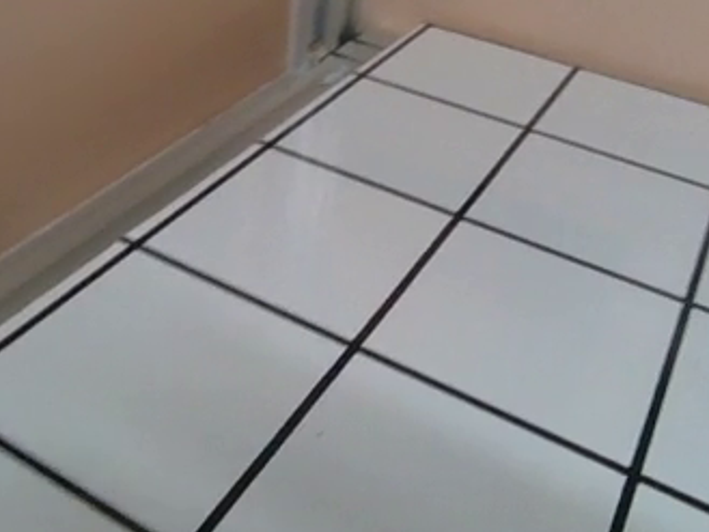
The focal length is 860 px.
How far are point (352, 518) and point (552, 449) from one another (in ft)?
0.24

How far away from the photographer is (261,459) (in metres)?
0.27

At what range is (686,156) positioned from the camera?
450mm

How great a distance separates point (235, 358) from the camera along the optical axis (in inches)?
11.72

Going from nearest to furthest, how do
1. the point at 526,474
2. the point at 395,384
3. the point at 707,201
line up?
the point at 526,474
the point at 395,384
the point at 707,201

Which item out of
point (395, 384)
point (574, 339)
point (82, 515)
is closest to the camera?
point (82, 515)

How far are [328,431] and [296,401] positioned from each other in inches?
0.63

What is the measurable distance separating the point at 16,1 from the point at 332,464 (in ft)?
0.74

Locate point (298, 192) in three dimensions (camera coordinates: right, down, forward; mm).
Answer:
(-26, -33, 385)

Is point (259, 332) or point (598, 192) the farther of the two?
point (598, 192)

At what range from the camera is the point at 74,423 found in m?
0.27

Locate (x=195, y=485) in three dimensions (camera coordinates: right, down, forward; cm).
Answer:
(-4.7, 6.4, 25.5)

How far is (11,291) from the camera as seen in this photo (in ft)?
1.06

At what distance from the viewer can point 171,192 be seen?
1.259 ft

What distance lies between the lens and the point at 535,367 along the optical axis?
1.027ft

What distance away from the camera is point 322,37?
56.3 cm

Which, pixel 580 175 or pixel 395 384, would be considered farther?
pixel 580 175

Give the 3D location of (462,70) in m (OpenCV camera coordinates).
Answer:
(0.064, -0.118, 0.508)

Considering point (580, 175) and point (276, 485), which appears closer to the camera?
point (276, 485)

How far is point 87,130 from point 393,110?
0.16 m

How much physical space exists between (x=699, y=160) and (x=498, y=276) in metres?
0.17

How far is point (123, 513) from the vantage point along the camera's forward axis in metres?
0.24

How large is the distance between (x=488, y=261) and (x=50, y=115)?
204mm
